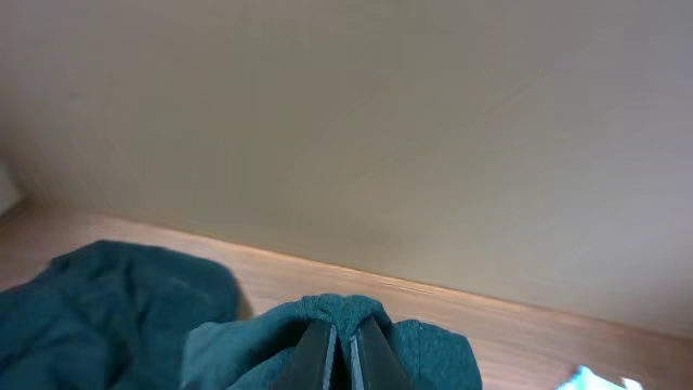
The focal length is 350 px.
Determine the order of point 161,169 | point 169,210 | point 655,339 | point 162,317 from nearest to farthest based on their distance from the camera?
point 162,317 < point 161,169 < point 169,210 < point 655,339

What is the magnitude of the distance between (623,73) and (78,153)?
2.613 ft

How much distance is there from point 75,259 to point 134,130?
209mm

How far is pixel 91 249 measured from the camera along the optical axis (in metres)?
0.533

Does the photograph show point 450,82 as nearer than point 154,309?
Yes

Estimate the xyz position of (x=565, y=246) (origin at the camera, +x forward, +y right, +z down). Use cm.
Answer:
(60.1, 37.8, 8.8)

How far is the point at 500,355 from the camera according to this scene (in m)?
0.641

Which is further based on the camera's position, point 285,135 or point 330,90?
point 285,135

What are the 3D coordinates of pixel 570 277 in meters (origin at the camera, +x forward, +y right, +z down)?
(0.660, 0.424, 0.156)

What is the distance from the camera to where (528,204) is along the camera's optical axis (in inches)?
21.51

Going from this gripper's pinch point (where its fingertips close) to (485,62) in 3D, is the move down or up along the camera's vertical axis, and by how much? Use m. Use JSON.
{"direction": "up", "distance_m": 0.189}

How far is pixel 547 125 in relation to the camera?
0.452m

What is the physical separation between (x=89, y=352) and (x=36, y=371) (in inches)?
1.90

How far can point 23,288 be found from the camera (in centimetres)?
45.3

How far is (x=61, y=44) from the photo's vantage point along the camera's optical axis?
1.501 ft

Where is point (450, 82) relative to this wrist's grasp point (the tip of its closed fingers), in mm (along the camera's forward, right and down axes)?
(333, 129, -172)

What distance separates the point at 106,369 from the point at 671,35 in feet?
2.412

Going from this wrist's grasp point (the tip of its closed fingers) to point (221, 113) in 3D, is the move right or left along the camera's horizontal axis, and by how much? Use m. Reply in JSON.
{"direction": "left", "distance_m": 0.178}

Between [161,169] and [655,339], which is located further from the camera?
[655,339]

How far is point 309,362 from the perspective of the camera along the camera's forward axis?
0.063m

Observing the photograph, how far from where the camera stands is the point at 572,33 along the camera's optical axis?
37.3cm

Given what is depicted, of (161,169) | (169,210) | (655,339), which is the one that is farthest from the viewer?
(655,339)

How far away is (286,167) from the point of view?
0.555 m

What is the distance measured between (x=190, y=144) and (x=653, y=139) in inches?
25.51

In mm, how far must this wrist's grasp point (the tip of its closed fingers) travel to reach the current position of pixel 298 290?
587

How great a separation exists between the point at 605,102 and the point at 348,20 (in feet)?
1.067

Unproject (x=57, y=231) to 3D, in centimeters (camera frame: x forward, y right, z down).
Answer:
(65.1, -54.2, 6.7)
